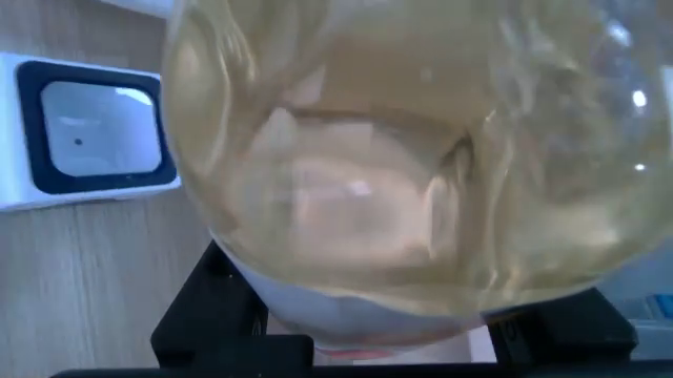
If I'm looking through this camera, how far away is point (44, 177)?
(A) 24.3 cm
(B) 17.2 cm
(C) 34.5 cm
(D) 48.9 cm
A
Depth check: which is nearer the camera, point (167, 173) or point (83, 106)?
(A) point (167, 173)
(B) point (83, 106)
B
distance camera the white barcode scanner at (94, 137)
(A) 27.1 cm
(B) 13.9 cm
A
